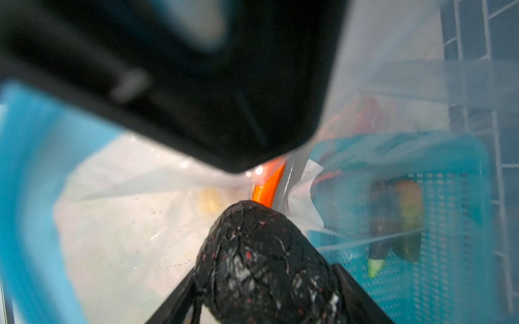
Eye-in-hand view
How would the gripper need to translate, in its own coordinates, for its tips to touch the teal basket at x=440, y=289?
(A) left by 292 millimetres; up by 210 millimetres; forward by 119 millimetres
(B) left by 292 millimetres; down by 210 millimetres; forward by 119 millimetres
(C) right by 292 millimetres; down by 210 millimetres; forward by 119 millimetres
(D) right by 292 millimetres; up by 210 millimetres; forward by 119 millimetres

C

